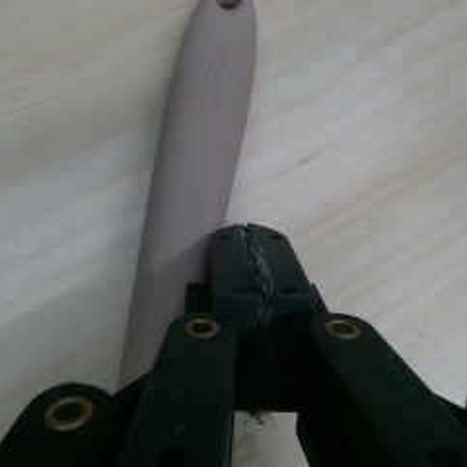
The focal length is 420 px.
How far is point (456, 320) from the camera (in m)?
0.117
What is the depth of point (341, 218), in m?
0.122
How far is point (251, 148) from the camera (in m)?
0.127
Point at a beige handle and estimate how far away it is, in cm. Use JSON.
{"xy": [209, 92], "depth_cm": 10.9}
